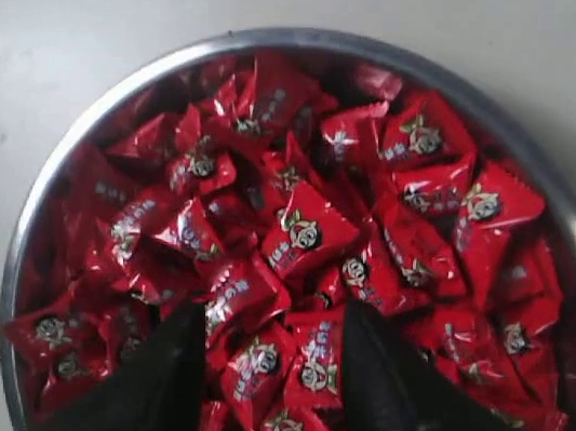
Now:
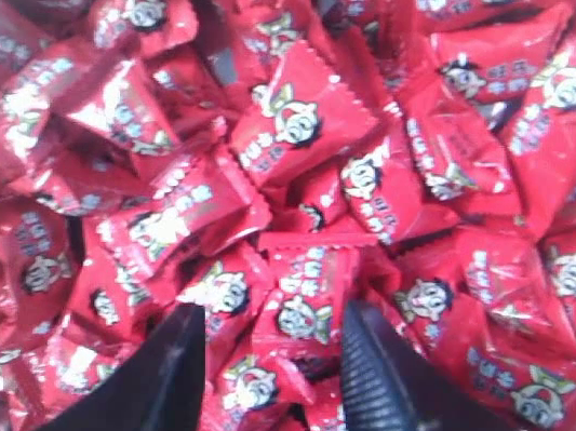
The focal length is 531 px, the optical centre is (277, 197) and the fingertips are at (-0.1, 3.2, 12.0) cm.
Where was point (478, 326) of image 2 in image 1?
[454, 381]
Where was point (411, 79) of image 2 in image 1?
[380, 203]
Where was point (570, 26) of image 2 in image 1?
[478, 166]
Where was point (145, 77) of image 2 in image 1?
[203, 208]
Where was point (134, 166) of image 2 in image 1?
[196, 269]
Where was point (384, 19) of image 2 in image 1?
[360, 164]
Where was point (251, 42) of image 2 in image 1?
[272, 183]
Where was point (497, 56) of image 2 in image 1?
[434, 187]
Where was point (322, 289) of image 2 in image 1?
[329, 352]
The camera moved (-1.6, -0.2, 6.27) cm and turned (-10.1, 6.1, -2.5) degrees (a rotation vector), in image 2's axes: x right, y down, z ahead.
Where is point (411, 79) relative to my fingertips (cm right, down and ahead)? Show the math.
Same point in image 1: (380, 203)
Lens distortion: small
With the camera's turn undone = (380, 203) rotated by (10.1, -6.1, 2.5) degrees = (325, 112)
Shift in x = 325 − 411 = -86 px
Pixels from centre = 325 − 277 = 48 px
Depth = (focal length × move right − pixels from centre × move ahead) ÷ shift = (531 × (-1.6) − 48 × 6.27) ÷ (-86) = (-849.6 − 300.96) ÷ (-86) = -1150.56 ÷ (-86) = 13.4 cm
Right of the camera = (x − centre x) × depth ÷ focal length = (411 − 277) × 13.4 ÷ 531 = 3.4 cm
Down from the camera = (y − centre y) × depth ÷ focal length = (79 − 197) × 13.4 ÷ 531 = -3.0 cm
Offset = (right, down, depth) − fingertips = (3.4, -3.0, 13.4) − (-0.1, 3.2, 12.0) = (3.5, -6.2, 1.4) cm
Between the fingers? no
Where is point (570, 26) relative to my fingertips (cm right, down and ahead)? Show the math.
Same point in image 1: (478, 166)
Lens distortion: small
With the camera's turn undone = (478, 166) rotated by (10.1, -6.1, 2.5) degrees = (423, 80)
Shift in x = 423 − 570 = -147 px
Pixels from centre = 423 − 277 = 146 px
Depth = (focal length × move right − pixels from centre × move ahead) ÷ shift = (531 × (-1.6) − 146 × 6.27) ÷ (-147) = (-849.6 − 915.42) ÷ (-147) = -1765.02 ÷ (-147) = 12.0 cm
Right of the camera = (x − centre x) × depth ÷ focal length = (570 − 277) × 12.0 ÷ 531 = 6.6 cm
Down from the camera = (y − centre y) × depth ÷ focal length = (26 − 197) × 12.0 ÷ 531 = -3.9 cm
Offset = (right, down, depth) − fingertips = (6.6, -3.9, 12.0) − (-0.1, 3.2, 12.0) = (6.7, -7.1, 0.0) cm
Between the fingers? no
